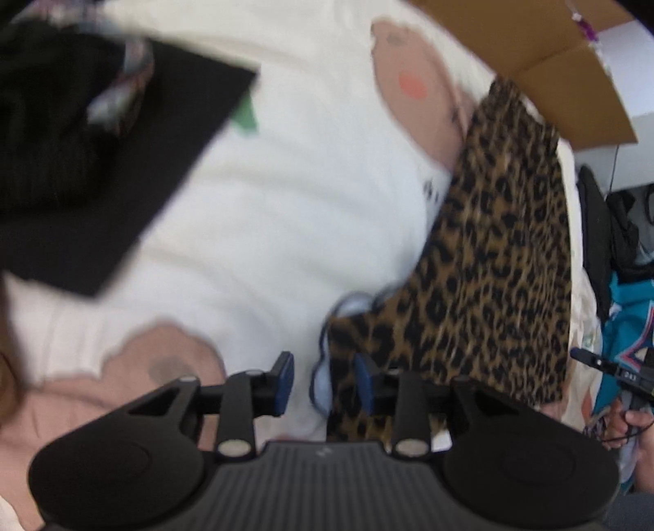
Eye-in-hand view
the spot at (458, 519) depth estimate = 3.7 cm
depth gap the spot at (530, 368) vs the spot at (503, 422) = 23.4 cm
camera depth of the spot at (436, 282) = 22.8 cm
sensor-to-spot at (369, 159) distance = 22.0 cm
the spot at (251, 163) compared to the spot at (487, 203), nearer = the spot at (251, 163)
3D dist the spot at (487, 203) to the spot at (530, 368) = 20.7 cm
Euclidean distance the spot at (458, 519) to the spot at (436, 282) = 20.6 cm
